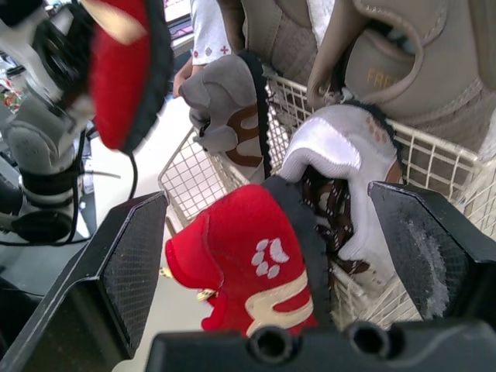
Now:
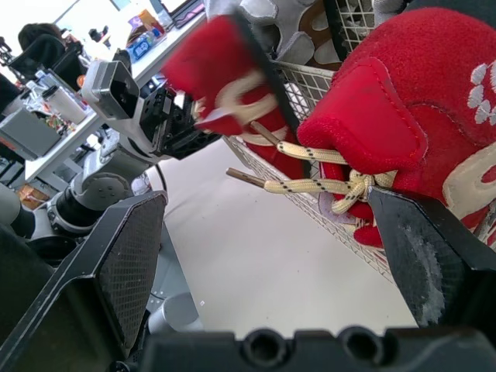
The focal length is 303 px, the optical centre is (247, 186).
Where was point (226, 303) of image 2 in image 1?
hidden
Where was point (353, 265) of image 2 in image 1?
hidden
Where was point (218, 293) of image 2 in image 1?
hidden
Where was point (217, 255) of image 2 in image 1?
hidden
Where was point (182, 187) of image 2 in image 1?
hidden
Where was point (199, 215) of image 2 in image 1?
hidden
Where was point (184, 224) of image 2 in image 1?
hidden
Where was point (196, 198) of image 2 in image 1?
hidden
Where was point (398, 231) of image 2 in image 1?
on the gripper
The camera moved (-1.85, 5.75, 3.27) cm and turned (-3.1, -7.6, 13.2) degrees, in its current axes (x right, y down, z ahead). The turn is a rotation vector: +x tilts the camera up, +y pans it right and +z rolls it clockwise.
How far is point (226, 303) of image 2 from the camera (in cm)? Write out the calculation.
In image 1: hidden, so can't triangulate
Depth ≈ 30.6 cm
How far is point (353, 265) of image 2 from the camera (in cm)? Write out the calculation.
In image 1: hidden, so can't triangulate
Depth ≈ 26.2 cm
